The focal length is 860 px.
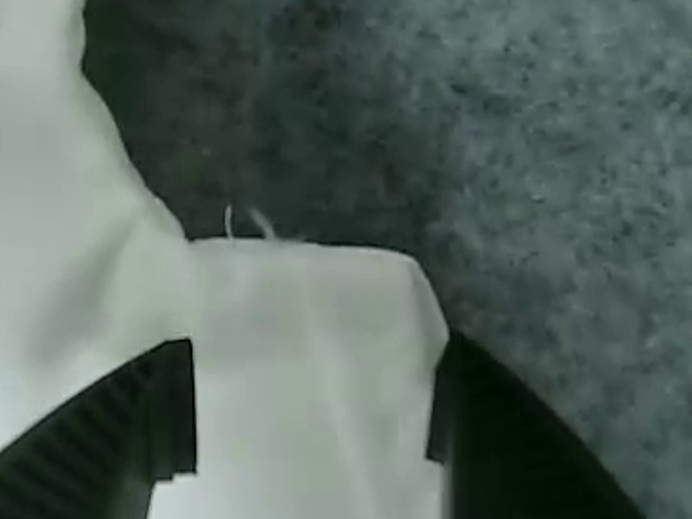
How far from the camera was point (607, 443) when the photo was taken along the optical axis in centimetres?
14.5

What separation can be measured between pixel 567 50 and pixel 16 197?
0.296 ft

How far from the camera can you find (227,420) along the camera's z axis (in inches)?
5.95

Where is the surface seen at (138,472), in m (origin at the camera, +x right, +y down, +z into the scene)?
(-0.030, 0.031, 0.123)

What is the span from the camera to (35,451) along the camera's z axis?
4.57 inches

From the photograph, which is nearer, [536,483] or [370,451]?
[536,483]

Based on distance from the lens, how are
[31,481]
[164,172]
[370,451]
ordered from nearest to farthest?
[31,481] < [164,172] < [370,451]

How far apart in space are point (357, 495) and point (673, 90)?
84 mm

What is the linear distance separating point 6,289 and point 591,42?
0.101m

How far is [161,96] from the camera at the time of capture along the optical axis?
4.98 inches

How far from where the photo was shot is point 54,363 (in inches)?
5.82

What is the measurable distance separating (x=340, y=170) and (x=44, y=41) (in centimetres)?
5.2

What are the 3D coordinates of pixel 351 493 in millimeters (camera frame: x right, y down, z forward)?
(1, 41, 156)

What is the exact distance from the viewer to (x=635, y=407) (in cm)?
14.3

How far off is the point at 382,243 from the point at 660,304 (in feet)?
0.141

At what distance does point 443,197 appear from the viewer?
13.3 centimetres

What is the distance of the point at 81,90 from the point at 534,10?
0.070 m

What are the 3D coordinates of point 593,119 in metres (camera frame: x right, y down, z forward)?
(0.036, -0.020, 0.130)

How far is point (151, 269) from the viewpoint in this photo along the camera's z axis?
14.5cm

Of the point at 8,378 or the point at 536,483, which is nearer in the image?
the point at 536,483

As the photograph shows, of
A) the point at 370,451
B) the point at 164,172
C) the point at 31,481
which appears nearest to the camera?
the point at 31,481

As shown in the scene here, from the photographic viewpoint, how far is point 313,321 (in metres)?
0.148

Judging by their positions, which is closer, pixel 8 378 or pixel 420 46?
pixel 420 46
